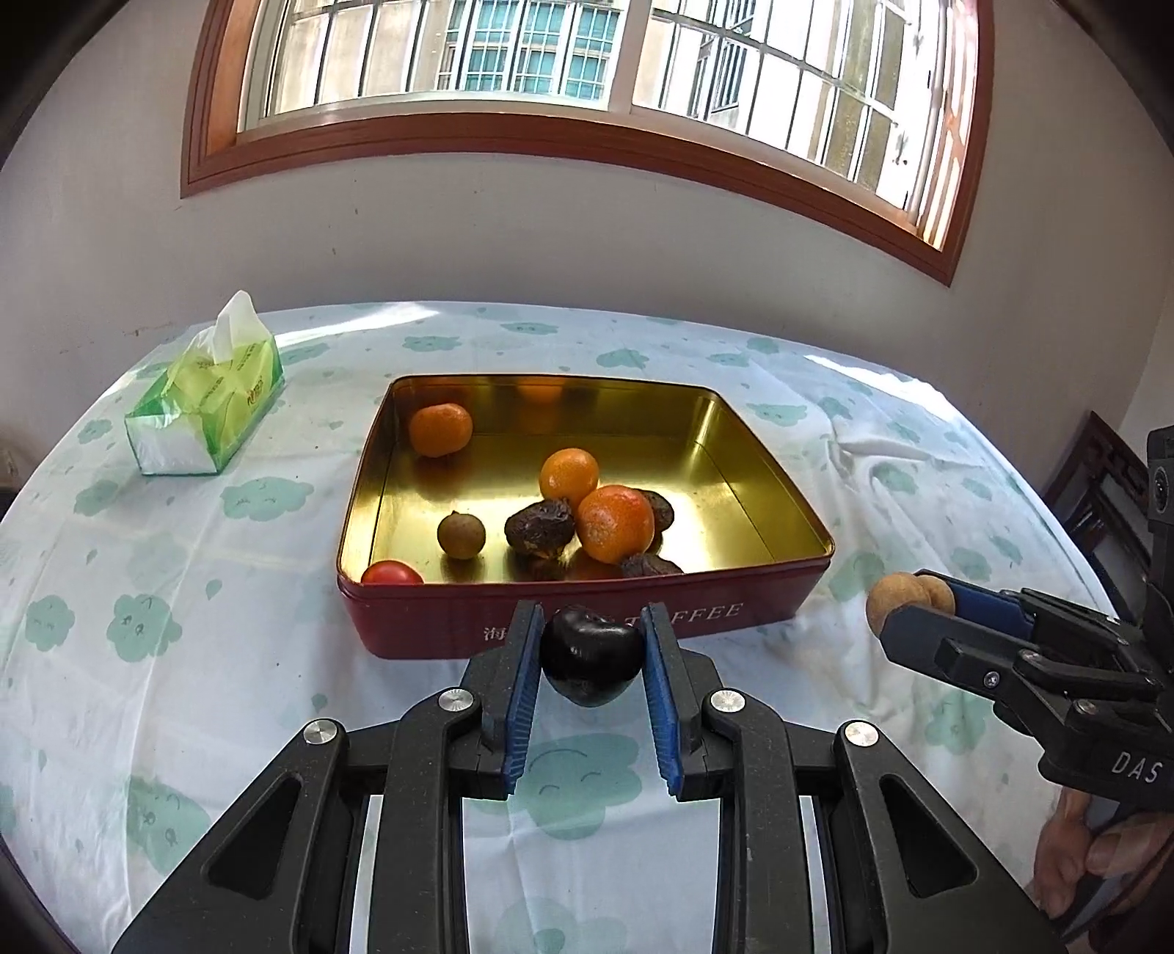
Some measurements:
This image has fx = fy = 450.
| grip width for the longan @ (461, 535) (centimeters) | 2.6 |
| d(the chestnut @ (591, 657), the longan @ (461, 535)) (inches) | 5.2 |
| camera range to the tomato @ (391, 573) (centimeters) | 18.0 |
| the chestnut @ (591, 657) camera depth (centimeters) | 10.6 |
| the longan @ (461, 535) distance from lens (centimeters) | 22.0 |
